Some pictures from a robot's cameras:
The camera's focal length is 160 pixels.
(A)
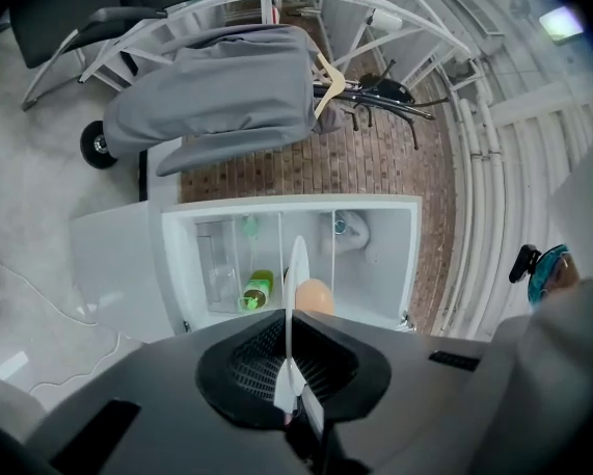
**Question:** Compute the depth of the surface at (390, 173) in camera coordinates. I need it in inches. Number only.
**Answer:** 37.0

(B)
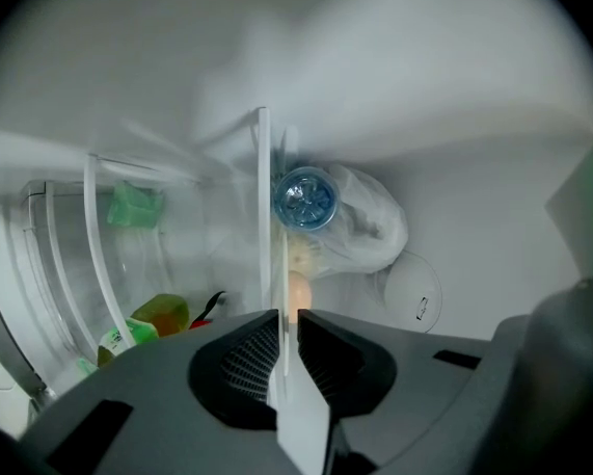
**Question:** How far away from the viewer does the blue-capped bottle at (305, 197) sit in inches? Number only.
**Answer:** 6.0

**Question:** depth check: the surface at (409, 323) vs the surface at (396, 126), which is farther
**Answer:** surface at (409, 323)

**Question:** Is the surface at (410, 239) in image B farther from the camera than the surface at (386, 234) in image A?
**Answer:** nope

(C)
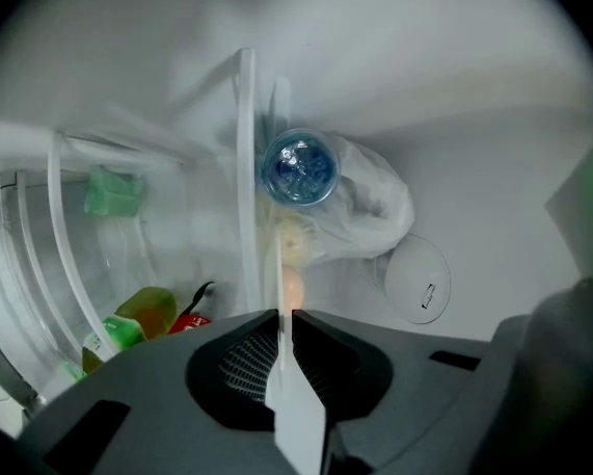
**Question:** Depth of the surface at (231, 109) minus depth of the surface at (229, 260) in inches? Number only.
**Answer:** -10.0

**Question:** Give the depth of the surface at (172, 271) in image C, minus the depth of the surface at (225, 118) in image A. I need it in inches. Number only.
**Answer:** -2.5

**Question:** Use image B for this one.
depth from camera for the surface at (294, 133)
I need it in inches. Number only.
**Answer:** 5.2

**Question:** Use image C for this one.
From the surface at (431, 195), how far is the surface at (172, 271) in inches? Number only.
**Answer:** 22.0

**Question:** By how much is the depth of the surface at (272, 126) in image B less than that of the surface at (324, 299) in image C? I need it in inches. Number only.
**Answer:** 11.8

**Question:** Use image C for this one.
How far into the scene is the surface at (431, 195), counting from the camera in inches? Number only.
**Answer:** 6.0

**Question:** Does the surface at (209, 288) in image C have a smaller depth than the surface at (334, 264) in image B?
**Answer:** nope

